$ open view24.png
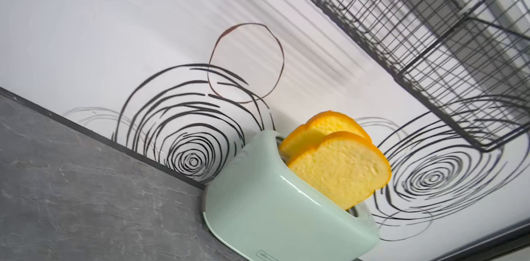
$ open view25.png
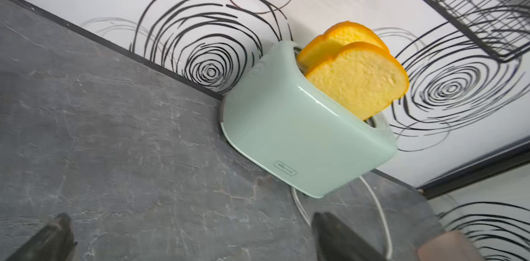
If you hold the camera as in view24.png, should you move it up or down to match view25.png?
down
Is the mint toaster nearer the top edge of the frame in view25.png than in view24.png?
yes
